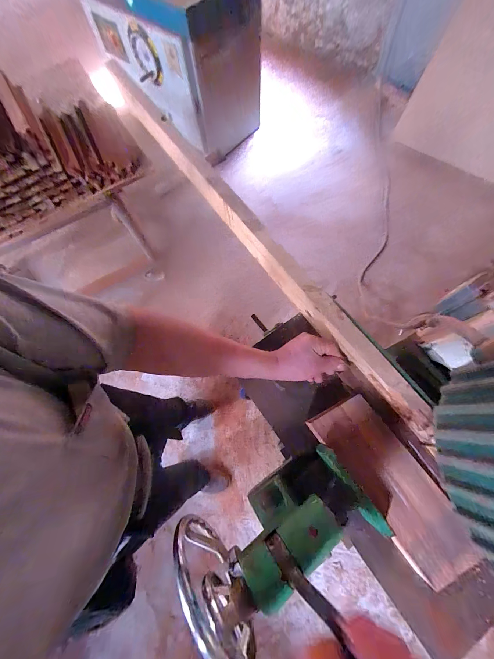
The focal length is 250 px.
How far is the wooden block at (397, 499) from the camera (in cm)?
38.3
